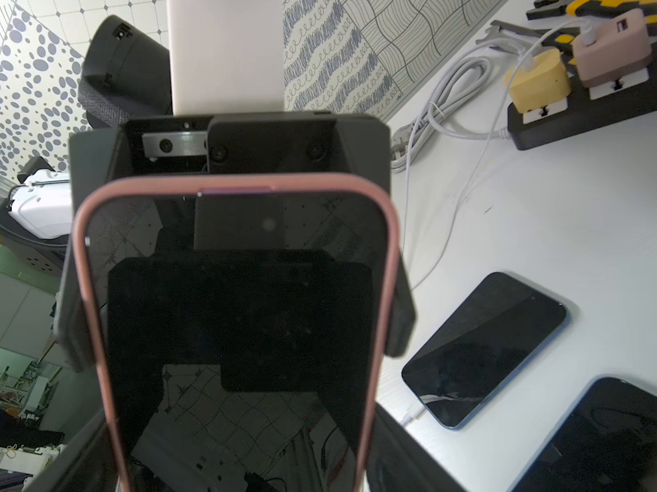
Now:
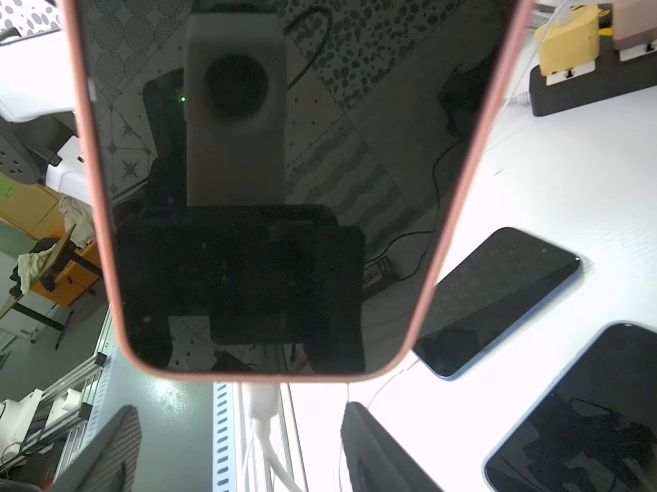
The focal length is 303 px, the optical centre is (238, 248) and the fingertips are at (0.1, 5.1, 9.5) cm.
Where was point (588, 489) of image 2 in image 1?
out of view
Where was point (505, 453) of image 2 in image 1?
out of view
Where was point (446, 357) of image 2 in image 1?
[449, 406]
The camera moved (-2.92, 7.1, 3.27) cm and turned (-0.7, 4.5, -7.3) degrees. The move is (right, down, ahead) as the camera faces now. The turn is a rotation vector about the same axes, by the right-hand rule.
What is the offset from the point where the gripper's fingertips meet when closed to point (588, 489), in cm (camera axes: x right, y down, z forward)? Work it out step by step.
In image 1: out of view, so can't triangulate
Depth by eye ≈ 19.0 cm
Right of the camera ≈ 22.0 cm
Down from the camera ≈ 14.1 cm
From the fingertips = (right, down, depth) - fingertips = (22.0, 14.1, 19.0) - (0.1, 5.1, 9.5) = (21.9, 9.0, 9.5) cm
Between the fingers? no
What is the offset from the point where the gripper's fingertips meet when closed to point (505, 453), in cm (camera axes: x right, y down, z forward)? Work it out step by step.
In image 1: out of view, so can't triangulate
Depth by eye ≈ 22.2 cm
Right of the camera ≈ 19.6 cm
Down from the camera ≈ 14.0 cm
From the fingertips = (right, down, depth) - fingertips = (19.6, 14.0, 22.2) - (0.1, 5.1, 9.5) = (19.5, 8.9, 12.7) cm
Between the fingers? no
